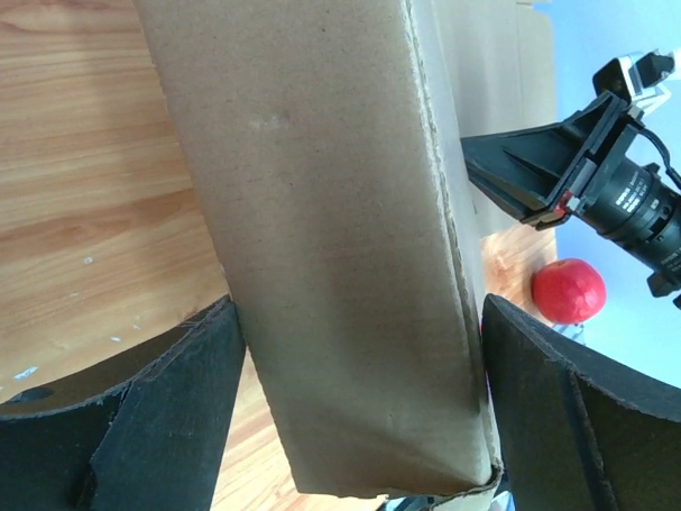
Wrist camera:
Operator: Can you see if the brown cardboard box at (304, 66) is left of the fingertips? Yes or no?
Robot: yes
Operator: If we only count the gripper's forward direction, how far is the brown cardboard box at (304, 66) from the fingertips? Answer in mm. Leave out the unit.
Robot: 20
